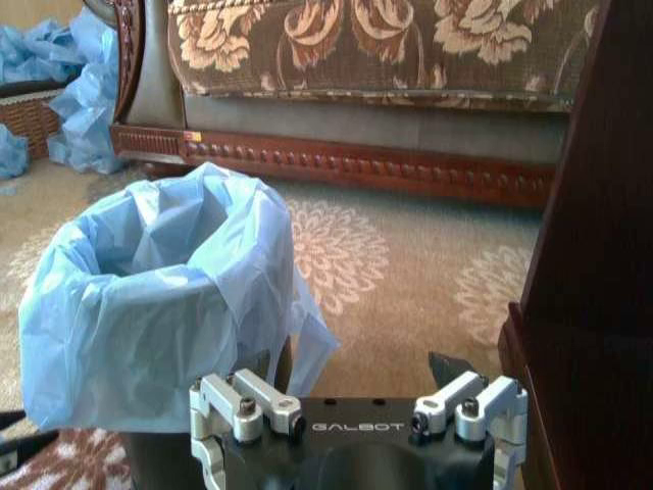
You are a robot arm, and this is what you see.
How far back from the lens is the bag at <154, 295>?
268 mm
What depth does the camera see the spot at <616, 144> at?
429 mm
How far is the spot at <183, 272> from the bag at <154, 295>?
26 mm
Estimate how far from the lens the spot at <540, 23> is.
637 mm
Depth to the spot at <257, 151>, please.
942 mm
